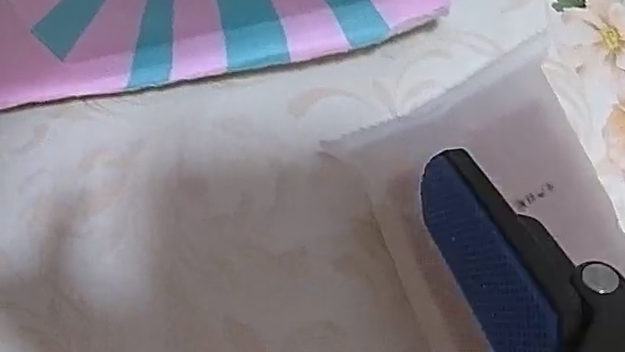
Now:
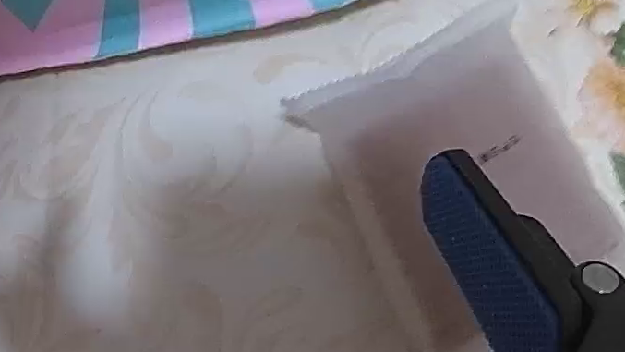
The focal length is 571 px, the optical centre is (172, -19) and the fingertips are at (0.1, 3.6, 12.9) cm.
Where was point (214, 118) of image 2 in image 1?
[250, 155]
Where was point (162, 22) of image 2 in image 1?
[196, 54]
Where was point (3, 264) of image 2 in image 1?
[36, 297]
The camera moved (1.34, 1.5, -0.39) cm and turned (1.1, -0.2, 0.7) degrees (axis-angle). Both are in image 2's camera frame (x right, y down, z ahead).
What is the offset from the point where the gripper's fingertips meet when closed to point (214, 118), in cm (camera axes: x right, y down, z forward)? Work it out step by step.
In image 1: (250, 155)
Lens distortion: small
Without the rotation = (250, 155) rotated by (-1.1, 0.2, -0.7) degrees = (255, 166)
Shift in y = 166 − 118 = 48 px
Pixels from centre = 166 − (-19) = 185 px
Depth = (focal length × move down − pixels from centre × move ahead) / shift = (571 × 1.5 − 185 × (-0.39)) / 48 = (856.5 − (-72.15)) / 48 = 928.65 / 48 = 19.3 cm
Right of the camera = (x − centre x) × depth / focal length = (214 − 172) × 19.3 / 571 = 1.4 cm
Down from the camera = (y − centre y) × depth / focal length = (118 − (-19)) × 19.3 / 571 = 4.6 cm
Offset = (right, down, depth) − fingertips = (1.4, 4.6, 19.3) − (0.1, 3.6, 12.9) = (1.3, 1.0, 6.4) cm
Is that point where the fingertips would close? no
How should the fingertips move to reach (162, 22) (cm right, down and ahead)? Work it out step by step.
In image 1: (196, 54)
Lens distortion: small
Without the rotation = (196, 54) rotated by (-1.1, 0.2, -0.7) degrees = (199, 65)
Shift in y = 65 − 22 = 43 px
Pixels from centre = 65 − (-19) = 84 px
Depth = (focal length × move down − pixels from centre × move ahead) / shift = (571 × 1.5 − 84 × (-0.39)) / 43 = (856.5 − (-32.76)) / 43 = 889.26 / 43 = 20.7 cm
Right of the camera = (x − centre x) × depth / focal length = (162 − 172) × 20.7 / 571 = -0.4 cm
Down from the camera = (y − centre y) × depth / focal length = (22 − (-19)) × 20.7 / 571 = 1.5 cm
Offset = (right, down, depth) − fingertips = (-0.4, 1.5, 20.7) − (0.1, 3.6, 12.9) = (-0.5, -2.1, 7.8) cm
Is that point where the fingertips would close? no
